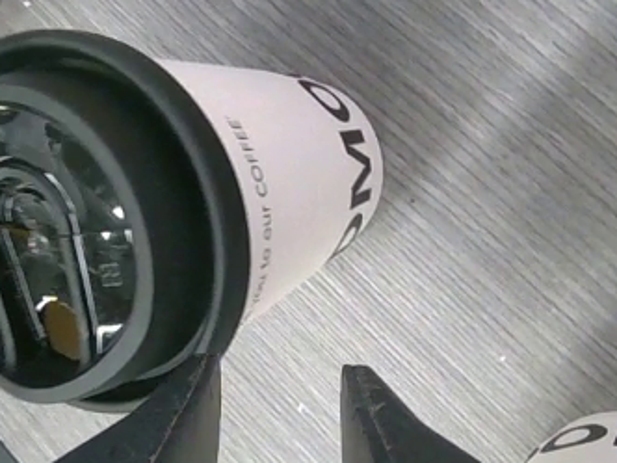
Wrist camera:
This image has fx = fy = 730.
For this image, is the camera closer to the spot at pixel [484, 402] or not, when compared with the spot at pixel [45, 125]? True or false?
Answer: False
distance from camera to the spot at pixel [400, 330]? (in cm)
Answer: Approximately 25.5 cm.
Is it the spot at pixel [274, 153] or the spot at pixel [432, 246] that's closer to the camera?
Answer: It looks like the spot at pixel [274, 153] is nearer.
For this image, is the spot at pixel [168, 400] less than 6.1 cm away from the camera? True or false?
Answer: False
